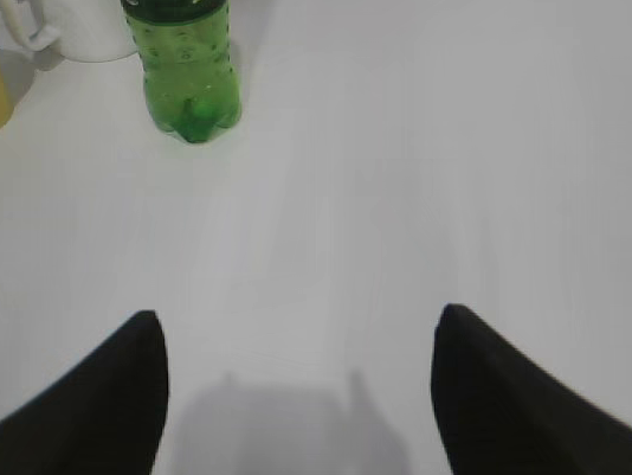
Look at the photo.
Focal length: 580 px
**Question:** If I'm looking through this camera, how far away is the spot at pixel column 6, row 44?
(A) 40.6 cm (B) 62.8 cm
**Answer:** A

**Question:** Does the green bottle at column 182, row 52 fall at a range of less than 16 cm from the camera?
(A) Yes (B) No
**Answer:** B

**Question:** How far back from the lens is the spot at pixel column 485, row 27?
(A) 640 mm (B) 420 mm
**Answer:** B

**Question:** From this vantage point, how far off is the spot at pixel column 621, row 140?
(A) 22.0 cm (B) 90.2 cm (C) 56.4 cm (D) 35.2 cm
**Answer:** D

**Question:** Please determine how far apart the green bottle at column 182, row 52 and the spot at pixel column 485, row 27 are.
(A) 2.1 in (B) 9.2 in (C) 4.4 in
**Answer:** B

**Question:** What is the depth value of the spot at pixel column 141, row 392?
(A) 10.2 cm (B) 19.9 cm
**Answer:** A

